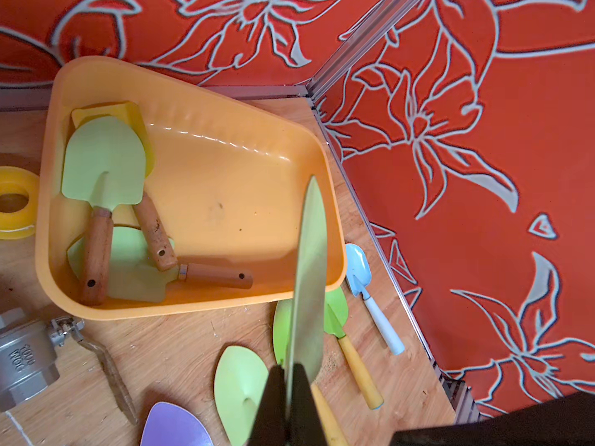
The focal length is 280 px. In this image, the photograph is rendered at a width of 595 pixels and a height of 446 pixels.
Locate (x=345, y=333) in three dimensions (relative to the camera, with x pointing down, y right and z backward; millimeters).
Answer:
(169, 77, -459)

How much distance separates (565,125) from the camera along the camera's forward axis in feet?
1.419

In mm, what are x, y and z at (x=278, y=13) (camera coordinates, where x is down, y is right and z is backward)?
(-288, -29, -405)

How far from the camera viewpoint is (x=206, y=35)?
1.219 ft

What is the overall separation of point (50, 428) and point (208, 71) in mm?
444

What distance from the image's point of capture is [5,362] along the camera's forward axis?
19.2cm

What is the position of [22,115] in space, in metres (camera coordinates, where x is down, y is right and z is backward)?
(-0.104, -0.285, -0.275)

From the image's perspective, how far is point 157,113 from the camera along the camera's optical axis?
33.8 cm

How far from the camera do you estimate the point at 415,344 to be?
0.586 meters

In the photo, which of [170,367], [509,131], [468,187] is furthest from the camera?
[468,187]

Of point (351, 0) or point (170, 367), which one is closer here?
point (170, 367)

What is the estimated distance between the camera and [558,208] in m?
0.468

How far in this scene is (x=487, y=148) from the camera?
503mm

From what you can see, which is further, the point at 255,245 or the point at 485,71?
the point at 485,71

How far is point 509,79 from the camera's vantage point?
17.99 inches

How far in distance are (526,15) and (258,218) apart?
48.6cm

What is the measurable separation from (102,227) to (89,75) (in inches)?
5.69

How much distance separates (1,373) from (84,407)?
0.079 m

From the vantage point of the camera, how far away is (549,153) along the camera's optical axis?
453 mm

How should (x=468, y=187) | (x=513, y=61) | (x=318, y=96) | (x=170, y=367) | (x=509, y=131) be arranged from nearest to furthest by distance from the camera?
(x=170, y=367) → (x=513, y=61) → (x=509, y=131) → (x=468, y=187) → (x=318, y=96)

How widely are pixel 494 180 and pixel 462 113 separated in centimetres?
12.6

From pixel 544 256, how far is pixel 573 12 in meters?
0.343

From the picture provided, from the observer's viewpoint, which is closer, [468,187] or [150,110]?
[150,110]
